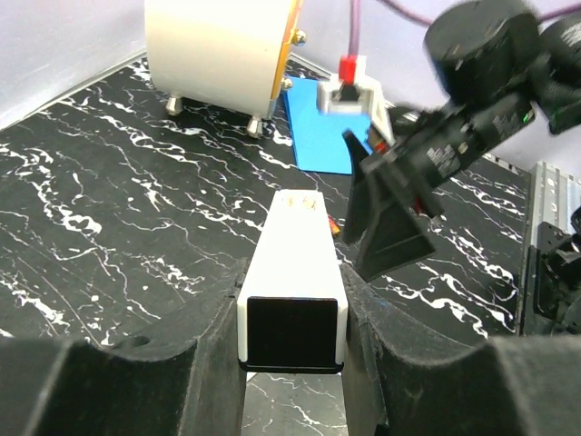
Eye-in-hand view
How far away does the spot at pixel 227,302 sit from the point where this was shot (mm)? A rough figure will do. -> Roughly 100 mm from the viewpoint.
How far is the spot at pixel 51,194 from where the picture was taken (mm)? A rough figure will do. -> 465 mm or so.
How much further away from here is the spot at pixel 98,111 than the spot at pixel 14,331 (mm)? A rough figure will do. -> 210 mm farther.
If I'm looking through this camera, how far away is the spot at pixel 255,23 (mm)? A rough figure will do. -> The depth is 457 mm.
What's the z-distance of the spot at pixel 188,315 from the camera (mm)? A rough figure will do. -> The depth is 92 mm.
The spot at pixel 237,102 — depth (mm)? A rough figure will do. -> Somewhere near 550 mm.
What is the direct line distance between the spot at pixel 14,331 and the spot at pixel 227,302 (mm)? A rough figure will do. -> Approximately 364 mm.
